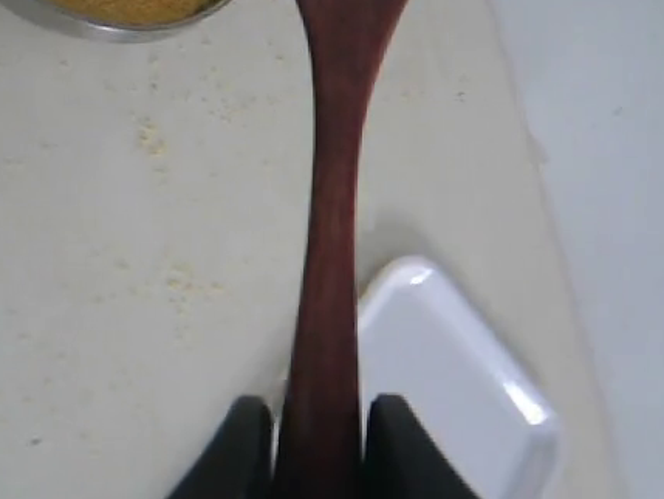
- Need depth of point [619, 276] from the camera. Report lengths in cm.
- That's 48.8 centimetres.
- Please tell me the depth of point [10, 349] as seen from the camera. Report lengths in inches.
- Point [10, 349] sits about 12.4 inches away.
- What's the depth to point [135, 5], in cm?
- Roughly 30.7 centimetres from the viewpoint.
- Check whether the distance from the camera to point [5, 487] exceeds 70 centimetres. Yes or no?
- No
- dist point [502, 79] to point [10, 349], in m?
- I get 0.338 metres.
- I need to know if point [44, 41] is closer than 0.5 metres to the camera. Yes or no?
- Yes
